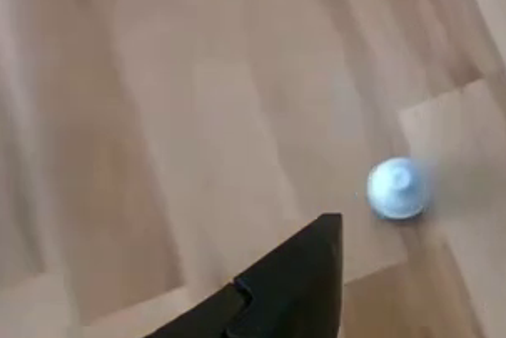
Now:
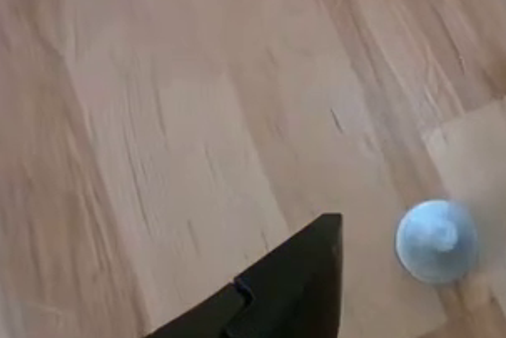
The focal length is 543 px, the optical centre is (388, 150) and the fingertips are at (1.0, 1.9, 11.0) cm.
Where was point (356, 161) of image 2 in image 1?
[346, 132]
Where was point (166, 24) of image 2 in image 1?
[199, 15]
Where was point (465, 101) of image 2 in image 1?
[432, 88]
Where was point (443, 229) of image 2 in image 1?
[404, 178]
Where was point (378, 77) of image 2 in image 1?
[366, 67]
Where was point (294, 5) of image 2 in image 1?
[302, 6]
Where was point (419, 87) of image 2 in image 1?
[398, 76]
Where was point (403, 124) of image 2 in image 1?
[383, 105]
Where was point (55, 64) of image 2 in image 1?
[108, 43]
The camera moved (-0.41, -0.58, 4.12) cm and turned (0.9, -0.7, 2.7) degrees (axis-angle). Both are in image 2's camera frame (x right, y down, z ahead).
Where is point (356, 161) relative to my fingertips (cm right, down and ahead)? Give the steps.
Match in image 1: (346, 132)
Lens distortion: small
Without the rotation = (346, 132) rotated by (-0.9, 0.7, -2.7) degrees = (352, 142)
Shift in y = 142 − 161 = -19 px
Pixels from centre = 142 − 150 = -8 px
Depth = (focal length × move down − pixels from centre × move ahead) / shift = (543 × (-0.58) − (-8) × 4.12) / (-19) = (-314.94 − (-32.96)) / (-19) = -281.98 / (-19) = 14.8 cm
Right of the camera = (x − centre x) × depth / focal length = (356 − 388) × 14.8 / 543 = -0.9 cm
Down from the camera = (y − centre y) × depth / focal length = (161 − 150) × 14.8 / 543 = 0.3 cm
From the fingertips = (right, down, depth) − fingertips = (-0.9, 0.3, 14.8) − (1.0, 1.9, 11.0) = (-1.9, -1.6, 3.8) cm
Between the fingers? no
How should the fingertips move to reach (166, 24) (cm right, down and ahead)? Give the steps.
Match in image 1: (199, 15)
Lens distortion: small
Without the rotation = (199, 15) rotated by (-0.9, 0.7, -2.7) degrees = (201, 33)
Shift in x = 201 − 166 = 35 px
Pixels from centre = 201 − 388 = -187 px
Depth = (focal length × move right − pixels from centre × move ahead) / shift = (543 × (-0.41) − (-187) × 4.12) / 35 = (-222.63 − (-770.44)) / 35 = 547.81 / 35 = 15.7 cm
Right of the camera = (x − centre x) × depth / focal length = (166 − 388) × 15.7 / 543 = -6.4 cm
Down from the camera = (y − centre y) × depth / focal length = (24 − 150) × 15.7 / 543 = -3.6 cm
From the fingertips = (right, down, depth) − fingertips = (-6.4, -3.6, 15.7) − (1.0, 1.9, 11.0) = (-7.4, -5.5, 4.7) cm
Between the fingers? no
